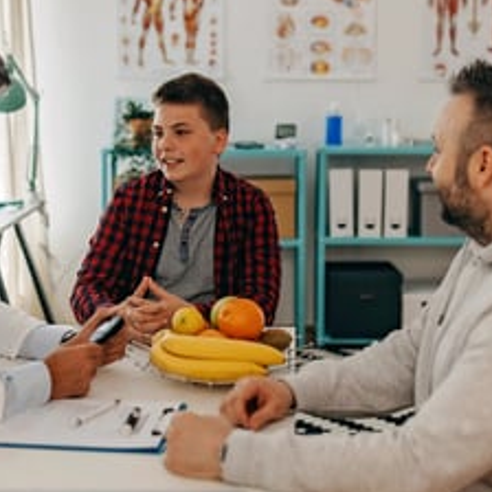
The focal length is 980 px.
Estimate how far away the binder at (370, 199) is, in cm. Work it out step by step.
Opposite edges: (370, 169), (370, 237)
True size ~ 31.5 cm
Apparent size = 237 - 169 = 68 px
Depth = focal length * true size / apparent size = 980 * 31.5 / 68 = 454.0 cm
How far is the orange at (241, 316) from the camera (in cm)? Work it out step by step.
Opposite edges: (211, 320), (265, 320)
True size ~ 10.0 cm
Apparent size = 265 - 211 = 54 px
Depth = focal length * true size / apparent size = 980 * 10.0 / 54 = 181.5 cm
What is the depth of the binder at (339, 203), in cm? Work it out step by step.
Opposite edges: (341, 168), (341, 238)
True size ~ 32.2 cm
Apparent size = 238 - 168 = 70 px
Depth = focal length * true size / apparent size = 980 * 32.2 / 70 = 450.8 cm
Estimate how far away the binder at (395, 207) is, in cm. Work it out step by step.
Opposite edges: (397, 168), (396, 238)
True size ~ 32.0 cm
Apparent size = sqrt((397 - 396)**2 + (238 - 168)**2) = 70 px
Depth = focal length * true size / apparent size = 980 * 32.0 / 70 = 448.0 cm
